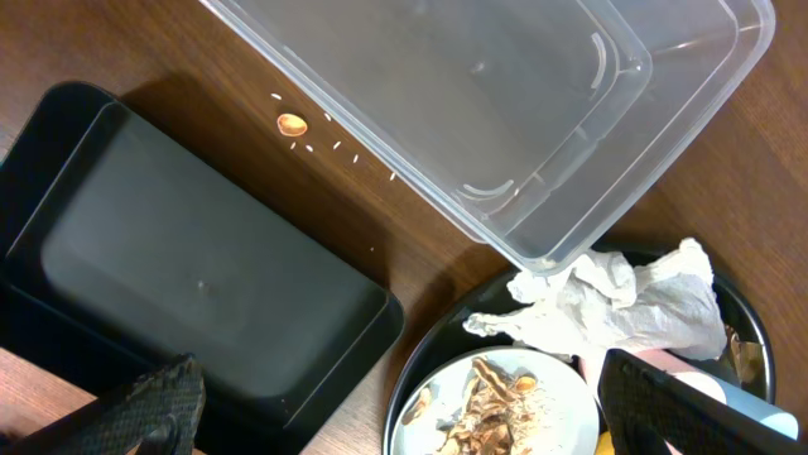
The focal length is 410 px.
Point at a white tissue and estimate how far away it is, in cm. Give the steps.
Position in the image: (607, 305)
Opposite edges: (466, 328), (714, 297)
Size in pixels = sqrt((714 - 466)^2 + (328 - 297)^2) = 250 px
Actual size ≈ 20.9 cm
Distance = focal length * actual size / size in pixels = 410 * 20.9 / 250 = 34.3 cm
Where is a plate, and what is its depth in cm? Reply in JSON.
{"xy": [568, 417], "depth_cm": 36.7}
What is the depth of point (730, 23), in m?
0.227
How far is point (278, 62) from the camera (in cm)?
19.5
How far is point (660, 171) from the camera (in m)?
0.225
